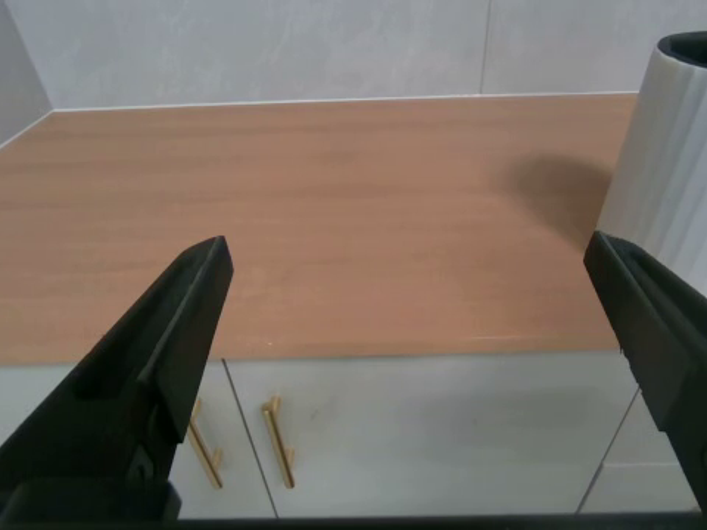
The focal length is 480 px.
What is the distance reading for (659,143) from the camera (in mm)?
382

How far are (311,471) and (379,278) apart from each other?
26.1 cm

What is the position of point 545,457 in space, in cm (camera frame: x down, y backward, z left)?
(22.9, -55.4, -22.9)

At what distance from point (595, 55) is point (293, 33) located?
1.725 ft

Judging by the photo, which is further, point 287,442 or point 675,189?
point 287,442

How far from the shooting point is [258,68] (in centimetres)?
84.9

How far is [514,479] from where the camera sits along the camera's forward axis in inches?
23.30

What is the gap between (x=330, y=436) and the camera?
511mm

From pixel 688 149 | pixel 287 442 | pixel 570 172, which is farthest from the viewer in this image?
pixel 570 172

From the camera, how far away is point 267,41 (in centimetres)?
82.1

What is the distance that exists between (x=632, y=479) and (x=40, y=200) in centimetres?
85.5

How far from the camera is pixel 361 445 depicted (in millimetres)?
525

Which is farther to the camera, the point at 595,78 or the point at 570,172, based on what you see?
the point at 595,78

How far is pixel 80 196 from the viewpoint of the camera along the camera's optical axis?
0.638 meters

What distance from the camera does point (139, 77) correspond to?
86.0 centimetres

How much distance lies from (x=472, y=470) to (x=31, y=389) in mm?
475

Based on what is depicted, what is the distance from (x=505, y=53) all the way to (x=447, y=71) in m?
0.105

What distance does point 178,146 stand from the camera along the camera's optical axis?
0.751 meters

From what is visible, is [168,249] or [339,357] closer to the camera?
[339,357]

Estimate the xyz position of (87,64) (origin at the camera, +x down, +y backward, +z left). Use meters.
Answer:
(-0.348, -0.849, 0.458)

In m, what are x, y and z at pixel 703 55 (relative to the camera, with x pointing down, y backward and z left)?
(-0.175, -0.383, -0.291)

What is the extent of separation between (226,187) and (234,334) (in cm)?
27.5

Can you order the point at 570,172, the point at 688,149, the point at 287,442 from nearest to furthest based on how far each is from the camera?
the point at 688,149, the point at 287,442, the point at 570,172
